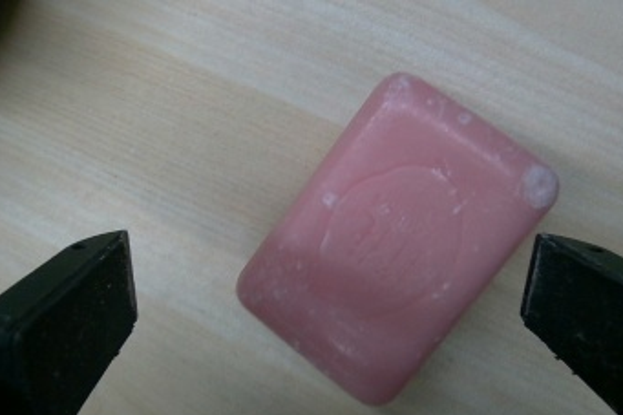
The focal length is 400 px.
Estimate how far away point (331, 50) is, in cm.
13.0
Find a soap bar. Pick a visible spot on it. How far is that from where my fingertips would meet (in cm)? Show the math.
Where the fingertips would meet: pixel (323, 242), depth ~ 11.2 cm
Soap bar: pixel (399, 240), depth ~ 9.8 cm
Forward = object depth - fingertip depth = 9.8 - 11.2 = -1.4 cm
Right of the fingertips ~ 1.8 cm
Down from the fingertips ~ -0.1 cm
Distance = sqrt(forward**2 + right**2 + down**2) = sqrt((-1.4)**2 + 1.8**2 + (-0.1)**2) = 2.3 cm
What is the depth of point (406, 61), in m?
0.126
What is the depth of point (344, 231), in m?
0.101
